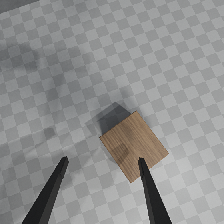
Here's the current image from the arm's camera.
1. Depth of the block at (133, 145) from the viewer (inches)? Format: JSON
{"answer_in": 5.4}
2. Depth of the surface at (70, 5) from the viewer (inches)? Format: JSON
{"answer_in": 8.2}
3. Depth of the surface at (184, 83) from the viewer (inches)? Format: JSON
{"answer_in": 7.4}
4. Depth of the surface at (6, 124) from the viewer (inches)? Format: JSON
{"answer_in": 7.2}
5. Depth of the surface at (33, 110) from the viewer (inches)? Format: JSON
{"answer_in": 7.3}
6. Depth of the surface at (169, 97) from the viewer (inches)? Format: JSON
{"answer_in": 7.3}
